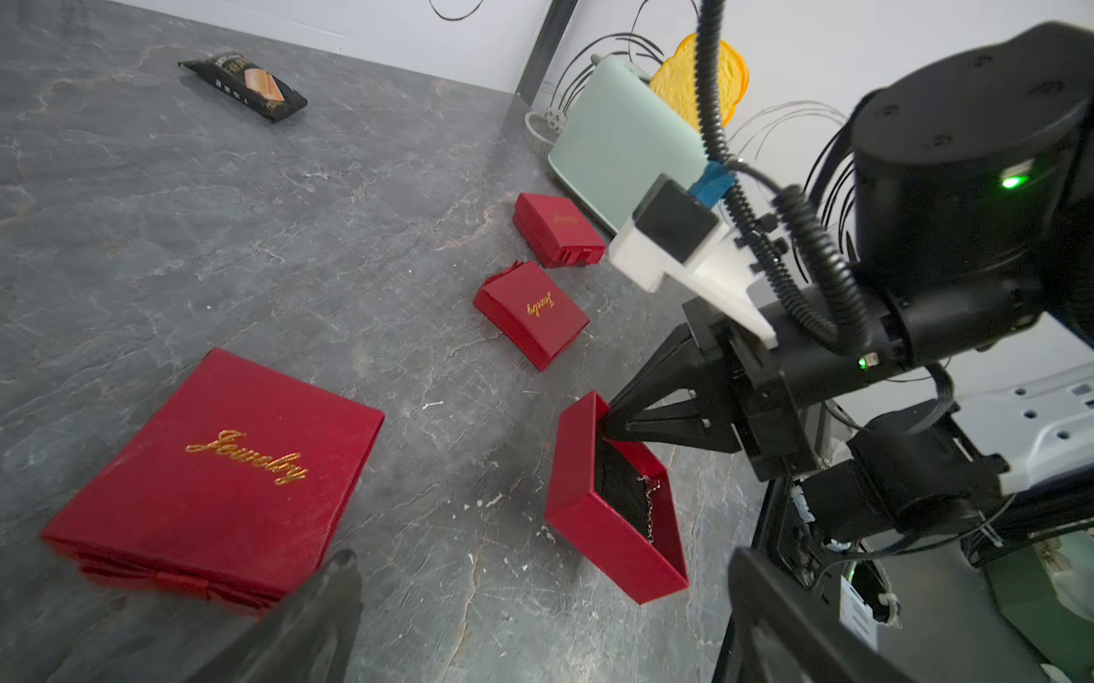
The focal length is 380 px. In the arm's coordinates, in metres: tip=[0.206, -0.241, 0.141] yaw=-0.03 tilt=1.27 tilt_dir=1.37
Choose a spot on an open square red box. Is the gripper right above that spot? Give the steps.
Open square red box: at (609, 535)
Spot straight below the gripper: (402, 644)
Offset right in the image ≈ 0.081 m
Offset up in the image ≈ 0.041 m
Image right, in the arm's axes = (cos(yaw), sin(yaw)) = (cos(-0.03), sin(-0.03)) = (1.000, -0.030)
Image up, in the arm's axes = (-sin(yaw), cos(yaw)) = (0.030, 1.000)
Move = offset right · image right + offset up · image up = 0.081 · (1.000, -0.030) + 0.041 · (0.030, 1.000) = (0.082, 0.039) m
Goal = tip + move = (0.206, -0.241) + (0.082, 0.039) = (0.288, -0.202) m
Distance to move = √(0.082² + 0.039²) = 0.091 m
Lined up (within 0.02 m)? 0.091 ≥ 0.02, so no
